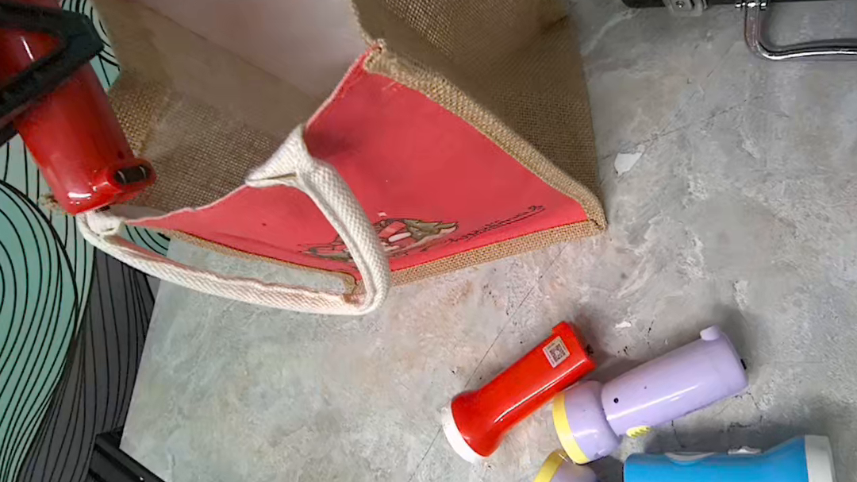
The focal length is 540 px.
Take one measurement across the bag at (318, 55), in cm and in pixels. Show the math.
True size ≈ 30.9 cm
Edges: (119, 61), (577, 49)
Size in pixels = √((577 - 119)² + (61 - 49)²) = 458 px
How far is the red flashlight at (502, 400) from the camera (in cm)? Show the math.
True size ≈ 11.6 cm
Edges: (450, 444), (579, 336)
Size in pixels = √((579 - 450)² + (444 - 336)²) = 168 px
Depth = focal length · true size / size in pixels = 540 · 11.6 / 168 = 37.3 cm
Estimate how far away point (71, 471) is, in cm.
64.6
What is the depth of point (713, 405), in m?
0.353
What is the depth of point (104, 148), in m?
0.257
